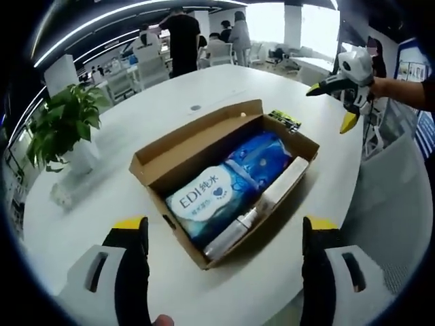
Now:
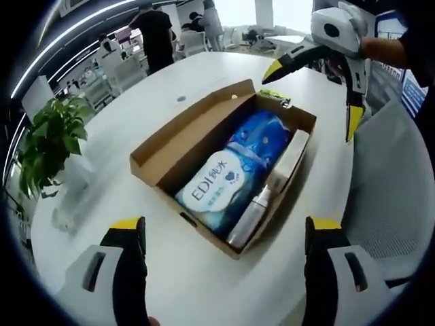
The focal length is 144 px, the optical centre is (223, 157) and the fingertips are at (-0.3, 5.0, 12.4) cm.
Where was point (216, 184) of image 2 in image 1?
[204, 197]
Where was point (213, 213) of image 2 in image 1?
[196, 222]
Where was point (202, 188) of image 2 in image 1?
[190, 197]
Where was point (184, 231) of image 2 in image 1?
[164, 231]
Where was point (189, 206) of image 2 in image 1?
[175, 211]
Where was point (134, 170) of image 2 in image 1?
[133, 168]
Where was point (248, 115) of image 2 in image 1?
[252, 134]
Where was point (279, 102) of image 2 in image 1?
[287, 126]
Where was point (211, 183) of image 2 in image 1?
[199, 194]
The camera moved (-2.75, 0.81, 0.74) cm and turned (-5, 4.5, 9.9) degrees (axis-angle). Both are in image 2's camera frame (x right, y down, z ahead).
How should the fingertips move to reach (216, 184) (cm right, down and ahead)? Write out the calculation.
Match in image 1: (204, 197)
Lens distortion: small
Without the rotation = (204, 197) rotated by (5, -4.5, -9.9) degrees = (199, 188)
Parallax in x = 199 - 216 = -17 px
Pixels from centre = 199 - 223 = -24 px
Depth = (focal length * move right - pixels from centre * move ahead) / parallax = (144 * (-2.75) - (-24) * 0.74) / (-17) = (-396 - (-17.76)) / (-17) = -378.24 / (-17) = 22.2 cm
Right of the camera = (x - centre x) * depth / focal length = (216 - 223) * 22.2 / 144 = -1.1 cm
Down from the camera = (y - centre y) * depth / focal length = (184 - 157) * 22.2 / 144 = 4.2 cm
From the fingertips = (right, down, depth) - fingertips = (-1.1, 4.2, 22.2) - (-0.3, 5.0, 12.4) = (-0.8, -0.8, 9.8) cm
Is that point where the fingertips would close? no
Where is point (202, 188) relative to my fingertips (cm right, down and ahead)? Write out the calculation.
Match in image 1: (190, 197)
Lens distortion: small
Without the rotation = (190, 197) rotated by (5, -4.5, -9.9) degrees = (185, 190)
Parallax in x = 185 - 202 = -17 px
Pixels from centre = 185 - 223 = -38 px
Depth = (focal length * move right - pixels from centre * move ahead) / parallax = (144 * (-2.75) - (-38) * 0.74) / (-17) = (-396 - (-28.12)) / (-17) = -367.88 / (-17) = 21.6 cm
Right of the camera ≈ -3.3 cm
Down from the camera ≈ 4.8 cm
From the fingertips = (right, down, depth) - fingertips = (-3.3, 4.8, 21.6) - (-0.3, 5.0, 12.4) = (-3.0, -0.2, 9.2) cm
Is that point where the fingertips would close? no
